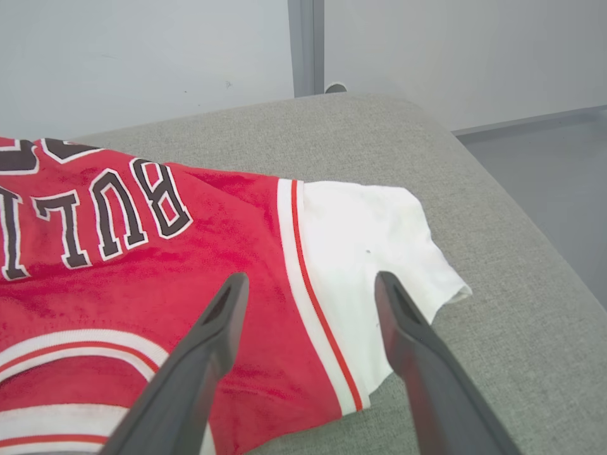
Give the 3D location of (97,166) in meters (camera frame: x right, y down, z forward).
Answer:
(-0.140, -0.041, 0.209)

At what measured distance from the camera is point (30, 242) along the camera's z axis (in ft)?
0.62

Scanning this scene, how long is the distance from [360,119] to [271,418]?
287 millimetres

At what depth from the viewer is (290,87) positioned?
52.4 cm

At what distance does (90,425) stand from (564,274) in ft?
0.98

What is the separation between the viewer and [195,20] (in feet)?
1.34

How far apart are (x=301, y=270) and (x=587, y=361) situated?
0.574 ft

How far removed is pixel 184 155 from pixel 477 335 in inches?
10.85

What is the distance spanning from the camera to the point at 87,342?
167 millimetres

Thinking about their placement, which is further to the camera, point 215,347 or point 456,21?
point 456,21

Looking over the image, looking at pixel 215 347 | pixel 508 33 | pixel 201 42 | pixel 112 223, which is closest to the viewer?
pixel 215 347

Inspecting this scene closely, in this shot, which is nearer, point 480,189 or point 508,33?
point 480,189

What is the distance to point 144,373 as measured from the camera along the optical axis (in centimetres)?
16.0

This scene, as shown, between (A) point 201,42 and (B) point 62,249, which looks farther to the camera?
(A) point 201,42

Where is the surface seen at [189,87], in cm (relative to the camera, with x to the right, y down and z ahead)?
(-17.2, -21.1, 46.7)

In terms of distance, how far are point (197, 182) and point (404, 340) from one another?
17.8cm

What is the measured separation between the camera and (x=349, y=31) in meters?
0.53

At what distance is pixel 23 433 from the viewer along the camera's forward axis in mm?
147

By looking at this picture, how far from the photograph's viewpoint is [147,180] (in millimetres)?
211

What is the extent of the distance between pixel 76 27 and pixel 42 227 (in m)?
0.32

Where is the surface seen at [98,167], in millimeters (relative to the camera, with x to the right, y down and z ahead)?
(-139, -41, 209)

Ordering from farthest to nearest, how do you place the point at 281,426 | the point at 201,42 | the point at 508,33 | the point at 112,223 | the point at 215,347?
the point at 508,33 → the point at 201,42 → the point at 112,223 → the point at 281,426 → the point at 215,347

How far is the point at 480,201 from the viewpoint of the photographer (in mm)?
255
